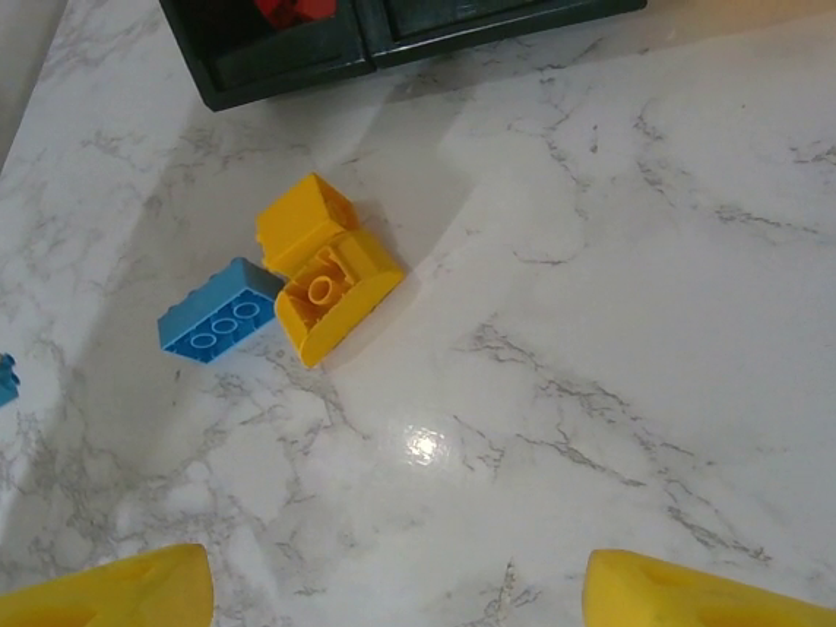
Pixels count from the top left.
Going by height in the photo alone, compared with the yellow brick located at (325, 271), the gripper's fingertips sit lower.
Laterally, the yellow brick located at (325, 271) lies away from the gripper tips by 3.5cm left.
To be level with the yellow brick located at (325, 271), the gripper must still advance 18.9cm.
